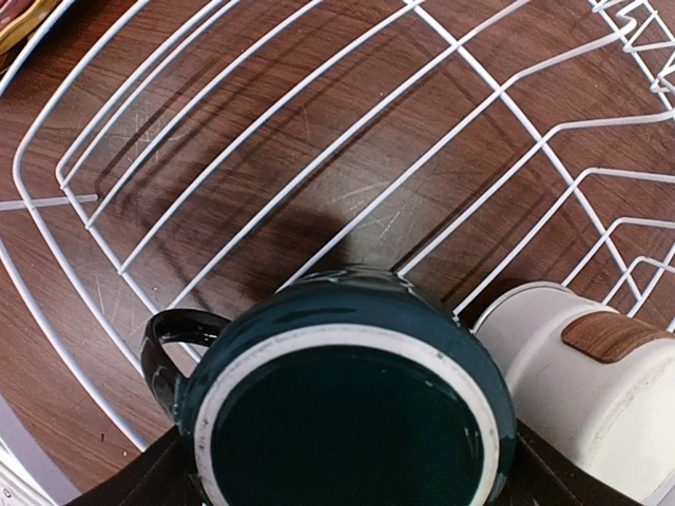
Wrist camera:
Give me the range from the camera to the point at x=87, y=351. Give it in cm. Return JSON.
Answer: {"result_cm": 17.5}
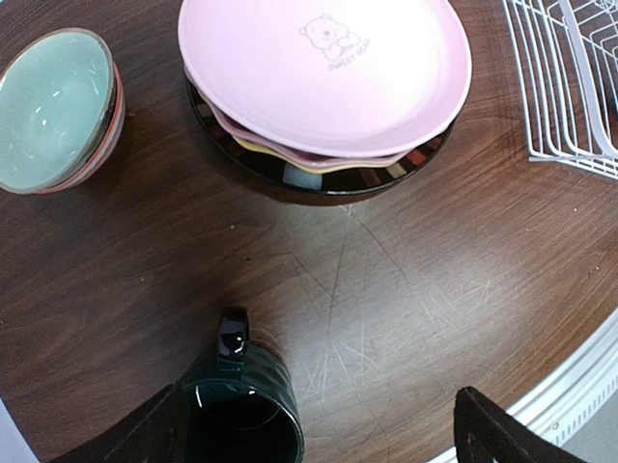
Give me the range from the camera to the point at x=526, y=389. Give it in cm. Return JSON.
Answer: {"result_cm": 27.4}
